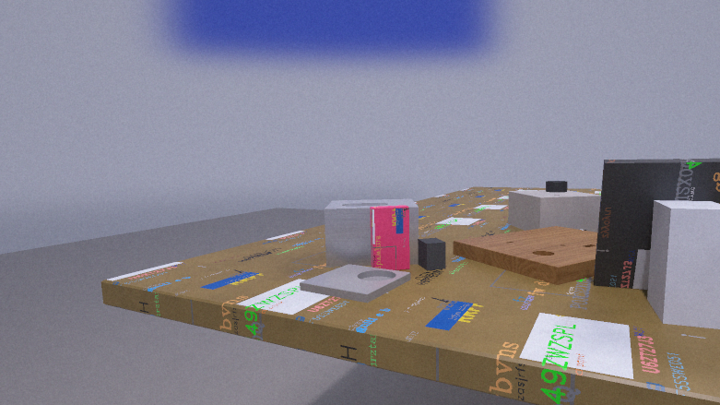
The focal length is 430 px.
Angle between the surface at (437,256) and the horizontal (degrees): 90
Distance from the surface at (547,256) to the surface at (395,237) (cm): 17.7
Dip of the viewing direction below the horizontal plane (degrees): 6
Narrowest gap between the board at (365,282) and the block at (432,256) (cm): 4.4
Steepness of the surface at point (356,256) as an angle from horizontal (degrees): 90
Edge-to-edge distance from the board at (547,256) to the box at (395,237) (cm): 8.9
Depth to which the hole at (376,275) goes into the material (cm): 0.7
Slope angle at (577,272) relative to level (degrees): 90
